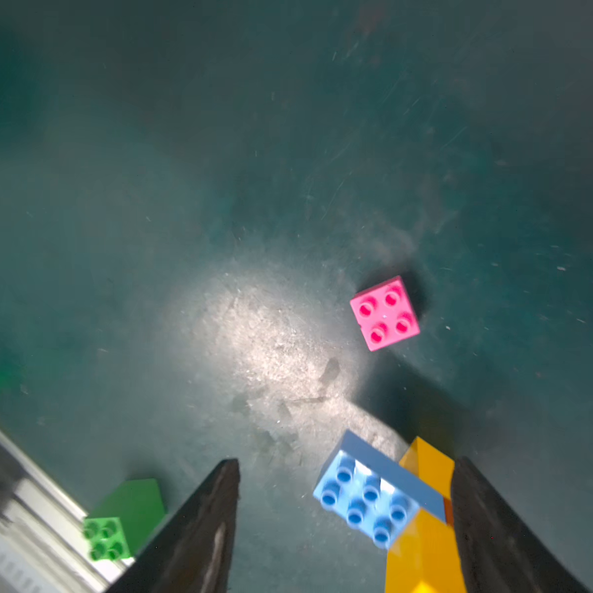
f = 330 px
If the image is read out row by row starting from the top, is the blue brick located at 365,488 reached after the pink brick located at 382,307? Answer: yes
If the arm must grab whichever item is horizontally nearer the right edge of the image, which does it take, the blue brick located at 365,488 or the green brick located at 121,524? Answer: the blue brick
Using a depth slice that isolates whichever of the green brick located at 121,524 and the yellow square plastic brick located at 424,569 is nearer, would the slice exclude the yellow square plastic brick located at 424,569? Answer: no
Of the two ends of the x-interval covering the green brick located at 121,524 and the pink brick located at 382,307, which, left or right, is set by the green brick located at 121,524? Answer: left
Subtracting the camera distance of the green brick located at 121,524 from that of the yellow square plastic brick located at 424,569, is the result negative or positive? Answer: negative
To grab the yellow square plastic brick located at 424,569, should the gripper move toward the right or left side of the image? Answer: right
